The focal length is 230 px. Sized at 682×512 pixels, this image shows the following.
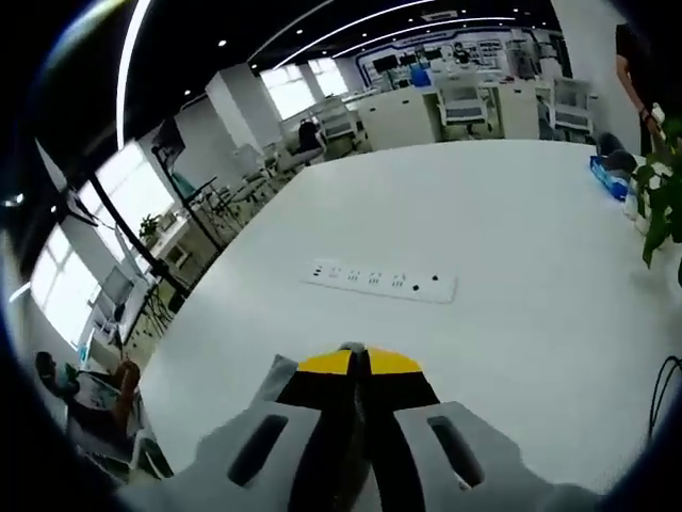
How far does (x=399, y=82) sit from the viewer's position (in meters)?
4.420

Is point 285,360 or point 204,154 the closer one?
point 285,360

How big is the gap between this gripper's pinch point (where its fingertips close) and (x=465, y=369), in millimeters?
175

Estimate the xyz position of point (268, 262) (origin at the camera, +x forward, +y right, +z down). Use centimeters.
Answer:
(54.7, -21.8, 3.4)

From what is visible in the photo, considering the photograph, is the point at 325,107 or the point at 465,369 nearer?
the point at 465,369

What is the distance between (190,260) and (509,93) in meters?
4.811

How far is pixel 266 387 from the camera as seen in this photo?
0.289m

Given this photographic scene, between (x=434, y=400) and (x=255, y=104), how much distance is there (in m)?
4.849

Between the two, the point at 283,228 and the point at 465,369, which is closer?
the point at 465,369

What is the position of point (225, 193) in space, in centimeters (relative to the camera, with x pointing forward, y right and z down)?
(302.4, -198.2, -86.3)

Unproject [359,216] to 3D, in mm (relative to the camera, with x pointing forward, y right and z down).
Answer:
(537, 15, -80)

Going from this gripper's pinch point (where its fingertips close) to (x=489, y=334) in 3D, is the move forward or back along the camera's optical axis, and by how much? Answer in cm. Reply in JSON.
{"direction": "forward", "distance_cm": 10.7}

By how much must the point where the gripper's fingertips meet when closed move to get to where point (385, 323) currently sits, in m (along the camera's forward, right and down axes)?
(0.183, 0.034, 0.051)

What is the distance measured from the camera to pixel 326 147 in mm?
2342

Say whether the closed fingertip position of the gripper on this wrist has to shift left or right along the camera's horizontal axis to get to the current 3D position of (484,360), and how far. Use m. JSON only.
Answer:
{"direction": "right", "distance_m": 0.145}

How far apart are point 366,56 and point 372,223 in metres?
7.800

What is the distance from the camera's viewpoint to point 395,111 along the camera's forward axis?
2.079 m

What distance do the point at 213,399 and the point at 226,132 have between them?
5186 mm

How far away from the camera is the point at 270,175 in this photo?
319.5cm

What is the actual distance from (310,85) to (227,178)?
362.3 centimetres

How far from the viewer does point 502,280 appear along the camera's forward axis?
0.278 meters

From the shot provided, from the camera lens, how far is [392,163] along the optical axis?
0.694 metres

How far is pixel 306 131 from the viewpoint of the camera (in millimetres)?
2353

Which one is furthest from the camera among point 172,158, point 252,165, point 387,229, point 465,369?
point 252,165

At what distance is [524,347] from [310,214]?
1.961 ft

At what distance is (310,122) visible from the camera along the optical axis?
7.577 ft

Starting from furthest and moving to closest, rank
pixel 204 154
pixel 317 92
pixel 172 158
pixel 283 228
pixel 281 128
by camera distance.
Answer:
pixel 317 92
pixel 204 154
pixel 281 128
pixel 172 158
pixel 283 228
